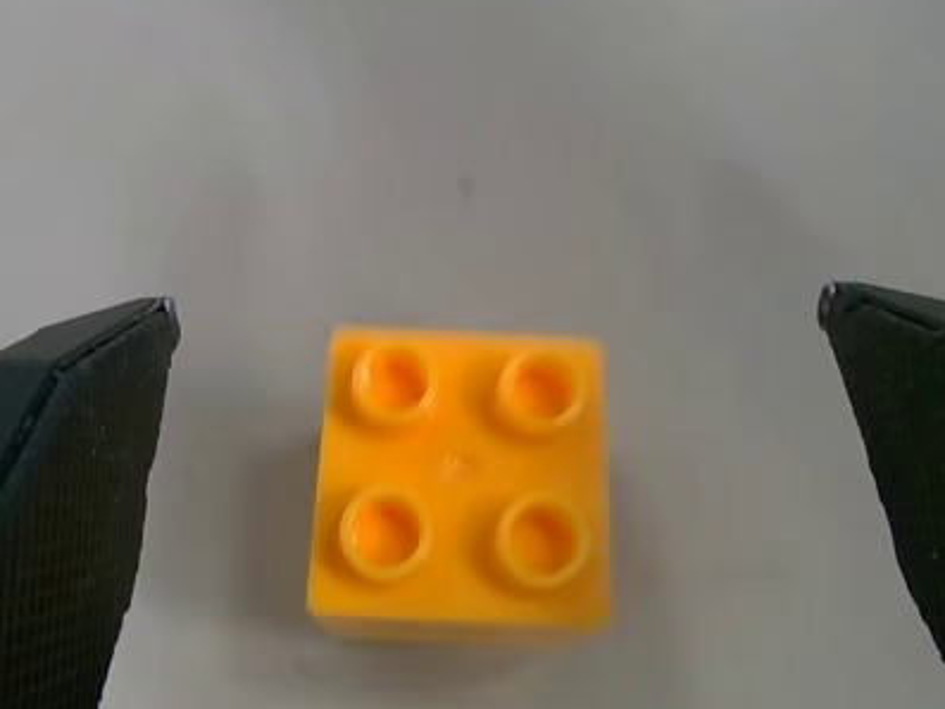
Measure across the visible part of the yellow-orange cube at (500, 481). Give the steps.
Actual size ≈ 3.3 cm
Opposite edges: (317, 481), (608, 481)
Size in pixels = 608 − 317 = 291 px
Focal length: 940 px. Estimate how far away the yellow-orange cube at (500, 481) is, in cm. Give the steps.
Depth = focal length × actual size / size in pixels = 940 × 3.3 / 291 = 10.7 cm
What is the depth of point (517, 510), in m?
0.10
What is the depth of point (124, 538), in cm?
8.5
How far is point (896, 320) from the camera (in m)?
0.09
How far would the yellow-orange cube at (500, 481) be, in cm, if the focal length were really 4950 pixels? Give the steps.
Depth = focal length × actual size / size in pixels = 4950 × 3.3 / 291 = 56.1 cm
